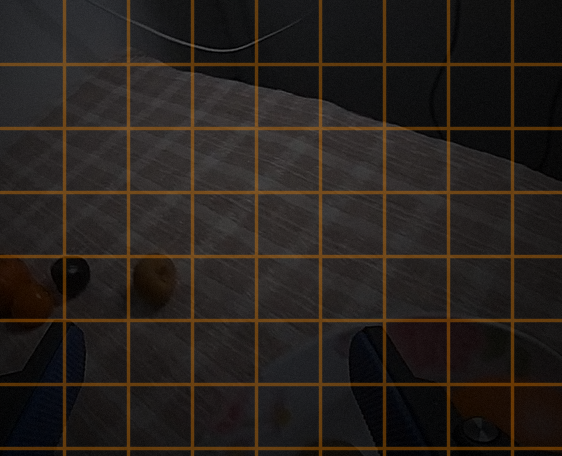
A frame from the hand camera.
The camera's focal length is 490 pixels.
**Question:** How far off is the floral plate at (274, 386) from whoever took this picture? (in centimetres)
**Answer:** 19.3cm

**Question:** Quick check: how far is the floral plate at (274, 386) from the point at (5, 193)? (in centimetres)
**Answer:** 29.5cm

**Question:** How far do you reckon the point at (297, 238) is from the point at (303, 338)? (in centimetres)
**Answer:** 6.5cm

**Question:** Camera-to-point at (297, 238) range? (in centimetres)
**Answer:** 28.2cm

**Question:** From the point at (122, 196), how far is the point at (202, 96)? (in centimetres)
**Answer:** 11.6cm

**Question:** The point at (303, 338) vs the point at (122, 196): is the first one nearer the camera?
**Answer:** yes

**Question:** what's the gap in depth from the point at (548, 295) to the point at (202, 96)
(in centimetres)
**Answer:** 16.1cm

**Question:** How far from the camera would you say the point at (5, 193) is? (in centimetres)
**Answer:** 35.8cm

